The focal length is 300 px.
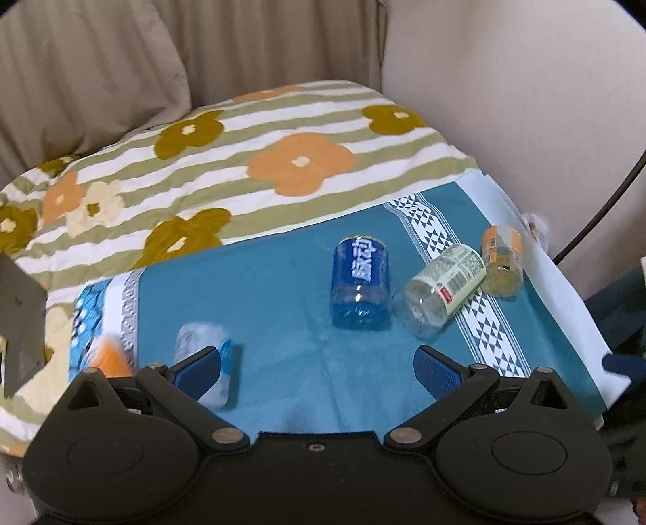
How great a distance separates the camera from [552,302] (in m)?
0.29

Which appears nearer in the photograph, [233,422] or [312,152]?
[233,422]

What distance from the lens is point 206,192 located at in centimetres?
75.4

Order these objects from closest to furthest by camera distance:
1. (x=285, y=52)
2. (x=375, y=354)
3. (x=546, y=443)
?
(x=546, y=443) < (x=375, y=354) < (x=285, y=52)

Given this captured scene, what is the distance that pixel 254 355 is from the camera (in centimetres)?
32.5

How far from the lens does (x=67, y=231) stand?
0.72 metres

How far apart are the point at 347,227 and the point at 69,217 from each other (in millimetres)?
973

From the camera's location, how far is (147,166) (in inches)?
33.28

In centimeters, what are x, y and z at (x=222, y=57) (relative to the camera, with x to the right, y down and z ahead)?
(-42.1, -97.3, 100.8)

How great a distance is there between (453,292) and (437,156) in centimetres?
59.1

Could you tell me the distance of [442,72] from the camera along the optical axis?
0.85 m

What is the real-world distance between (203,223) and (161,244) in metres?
0.12

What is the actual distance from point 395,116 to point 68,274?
1.15 meters

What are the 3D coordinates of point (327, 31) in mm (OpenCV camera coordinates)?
(42, -1149, 1041)

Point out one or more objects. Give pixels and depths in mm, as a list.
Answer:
- orange label [494,238]: 341 mm
- green-and-white barcode label [442,291]: 290 mm

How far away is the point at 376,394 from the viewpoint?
0.30 m

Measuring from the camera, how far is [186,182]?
78.4 cm

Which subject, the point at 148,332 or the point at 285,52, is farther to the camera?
the point at 285,52
